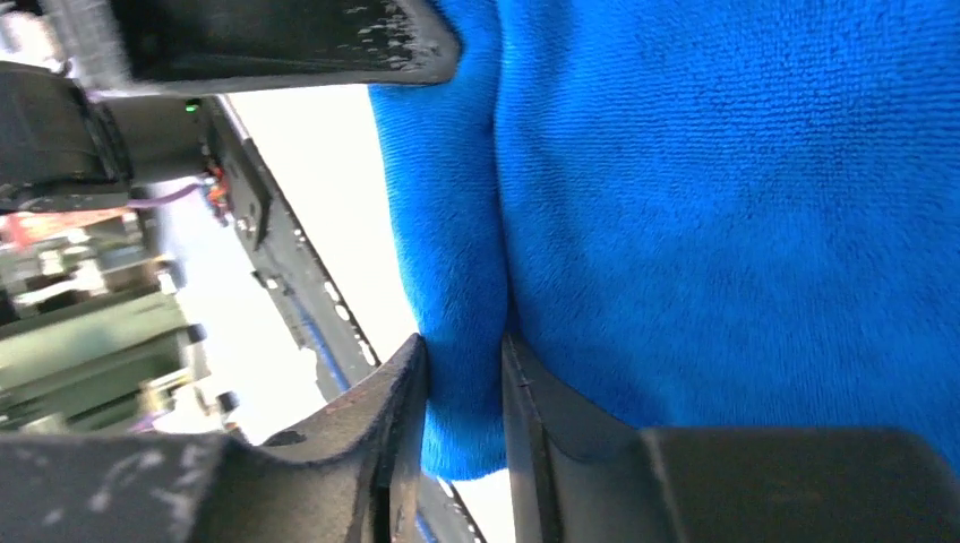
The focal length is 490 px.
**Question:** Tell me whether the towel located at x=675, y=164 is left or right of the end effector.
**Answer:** Right

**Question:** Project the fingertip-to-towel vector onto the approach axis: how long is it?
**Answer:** 12 mm

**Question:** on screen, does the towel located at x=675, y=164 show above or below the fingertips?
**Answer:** Above

